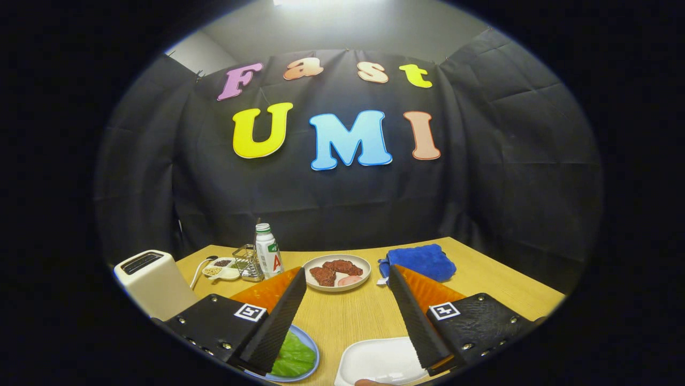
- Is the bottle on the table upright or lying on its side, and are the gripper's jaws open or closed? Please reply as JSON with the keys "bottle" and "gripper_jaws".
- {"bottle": "upright", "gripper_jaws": "open"}
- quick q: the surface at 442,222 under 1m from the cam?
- yes
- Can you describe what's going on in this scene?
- A two-jawed gripper reaches over a table set with food on plates, a bottle, a cloth and what looks like a toaster. Behind the table hangs a dark sheet with large cut-out letters spelling "Fast UMI". The whole view is rounded and bordered in black, as if through a fisheye lens.
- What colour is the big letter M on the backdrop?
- The letter M is light blue.
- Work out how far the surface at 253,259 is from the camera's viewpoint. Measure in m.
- about 0.433m
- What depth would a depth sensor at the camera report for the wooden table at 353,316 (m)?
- about 0.291m
